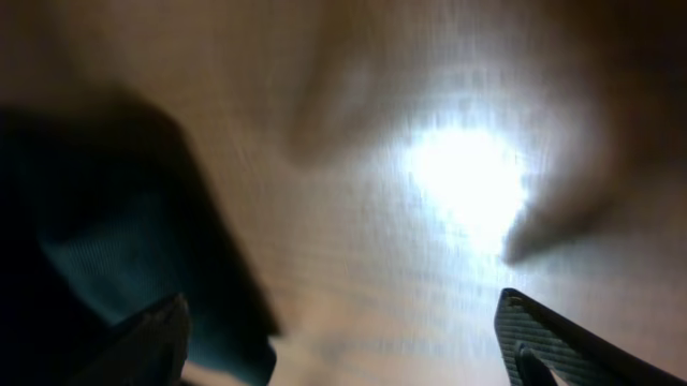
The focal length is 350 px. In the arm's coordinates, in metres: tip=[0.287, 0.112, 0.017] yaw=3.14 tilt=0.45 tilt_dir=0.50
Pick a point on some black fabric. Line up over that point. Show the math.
Black fabric: pixel (108, 219)
Where the gripper would land: (377, 242)
Error right in the picture ≈ -0.113 m
Error up in the picture ≈ -0.013 m (measured in the arm's xy plane; from this camera angle, the point appears above the landing spot)
Picture right, in the arm's axes = (cos(yaw), sin(yaw)) = (cos(3.14), sin(3.14)) = (-1.000, 0.002)
Picture up, in the arm's axes = (-sin(yaw), cos(yaw)) = (-0.002, -1.000)
Move = error right * picture right + error up * picture up = -0.113 * (-1.000, 0.002) + (-0.013) * (-0.002, -1.000) = (0.113, 0.013) m
Goal = tip + move = (0.287, 0.112) + (0.113, 0.013) = (0.400, 0.125) m
Length of the move = sqrt(0.113^2 + 0.013^2) = 0.114 m
Lined up to begin with (within 0.02 m)? 0.114 >= 0.02, so no
